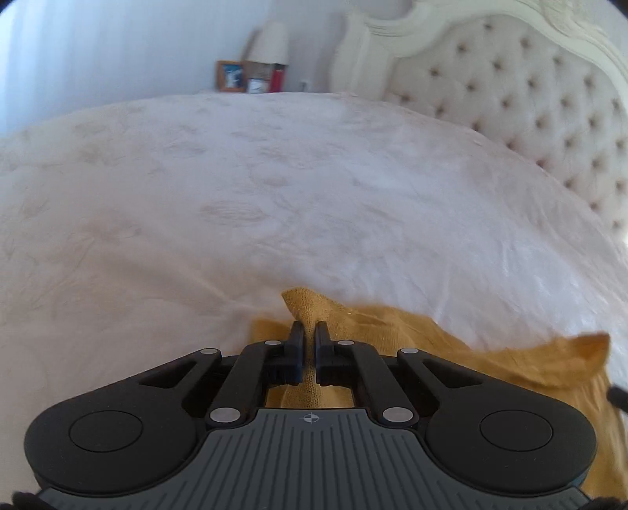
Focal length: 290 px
At which pixel can you see a white bedspread, and how far away, in metres? Answer "unknown" if you can't see it.
(274, 195), 0.299 meters
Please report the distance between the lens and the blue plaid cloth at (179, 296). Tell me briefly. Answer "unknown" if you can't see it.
unknown
Give me the range from the camera to the mustard-yellow knit garment at (451, 345). Use a full sentence. Answer "unknown" if you can't see it.
From the viewpoint of this photo, the mustard-yellow knit garment at (451, 345) is 0.184 meters away.
